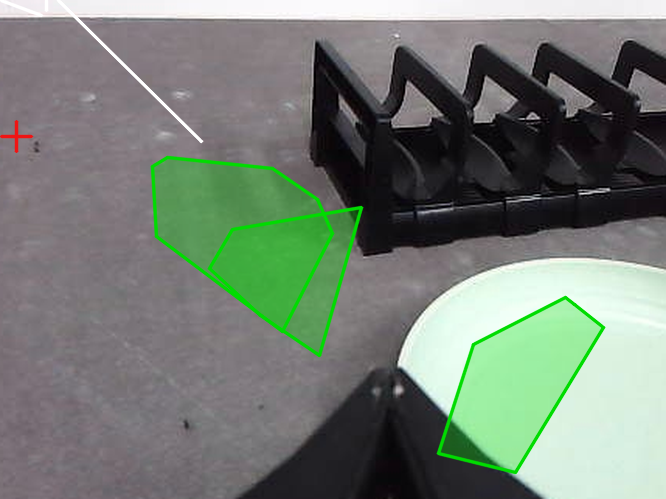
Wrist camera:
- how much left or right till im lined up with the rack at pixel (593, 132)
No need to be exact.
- right 0.13 m
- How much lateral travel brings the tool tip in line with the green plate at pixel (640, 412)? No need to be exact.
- right 0.11 m
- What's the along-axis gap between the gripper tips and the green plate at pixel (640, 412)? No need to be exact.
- around 0.14 m
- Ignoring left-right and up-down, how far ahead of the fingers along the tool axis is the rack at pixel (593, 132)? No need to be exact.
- around 0.33 m
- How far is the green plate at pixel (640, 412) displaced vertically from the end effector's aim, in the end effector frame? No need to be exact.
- down 0.09 m
